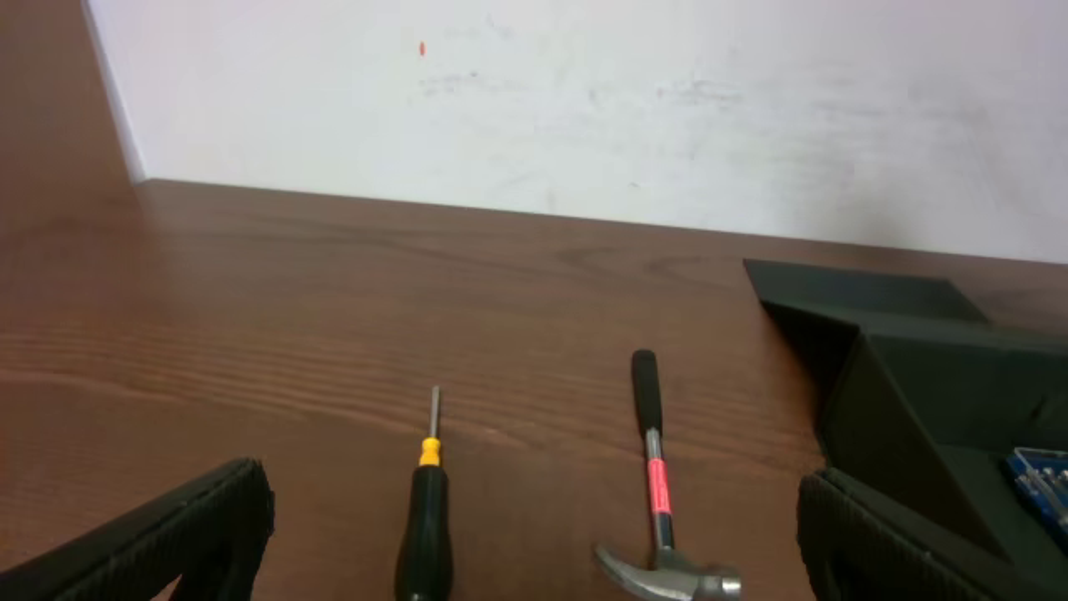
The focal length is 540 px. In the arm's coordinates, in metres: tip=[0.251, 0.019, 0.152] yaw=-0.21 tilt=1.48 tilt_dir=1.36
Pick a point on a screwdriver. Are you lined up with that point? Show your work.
Screwdriver: pixel (421, 548)
Where the gripper would land if lowered straight down: below the image
Offset right in the image ~ -0.045 m
Offset up in the image ~ 0.088 m
Image right, in the arm's axes = (cos(yaw), sin(yaw)) = (cos(-0.21), sin(-0.21)) = (0.978, -0.208)
Image up, in the arm's axes = (-sin(yaw), cos(yaw)) = (0.208, 0.978)
Move = offset right * image right + offset up * image up = -0.045 * (0.978, -0.208) + 0.088 * (0.208, 0.978) = (-0.026, 0.095) m
New position = tip + move = (0.251, 0.019) + (-0.026, 0.095) = (0.225, 0.114) m
Distance to move = sqrt((-0.026)**2 + 0.095**2) = 0.098 m
Lined up (within 0.02 m)? 0.098 >= 0.02, so no
